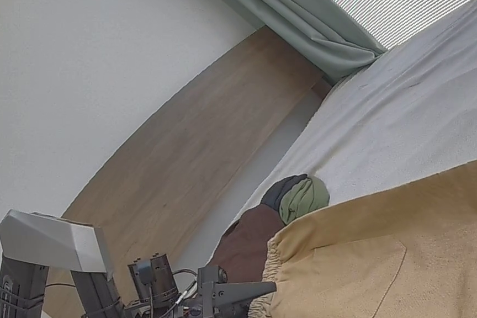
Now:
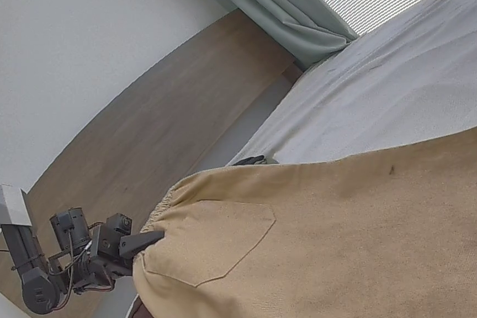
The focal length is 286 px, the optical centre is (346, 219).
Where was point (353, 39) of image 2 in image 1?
[381, 53]
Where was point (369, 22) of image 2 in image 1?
[396, 35]
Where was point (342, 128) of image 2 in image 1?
[390, 149]
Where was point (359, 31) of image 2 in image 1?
[386, 45]
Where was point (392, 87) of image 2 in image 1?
[437, 107]
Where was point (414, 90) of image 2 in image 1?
[463, 112]
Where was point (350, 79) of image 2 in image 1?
[388, 97]
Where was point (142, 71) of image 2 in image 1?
[175, 90]
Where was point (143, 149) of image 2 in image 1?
[180, 167]
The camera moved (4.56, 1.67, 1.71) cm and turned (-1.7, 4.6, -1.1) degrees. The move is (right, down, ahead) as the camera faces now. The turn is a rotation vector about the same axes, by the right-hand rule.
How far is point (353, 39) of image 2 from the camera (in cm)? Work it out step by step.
Match in image 1: (381, 53)
Lens distortion: too large to triangulate
Estimated depth ~ 114.3 cm
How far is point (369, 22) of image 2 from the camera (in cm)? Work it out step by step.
Match in image 1: (396, 35)
Lens distortion: too large to triangulate
Estimated depth ~ 111.1 cm
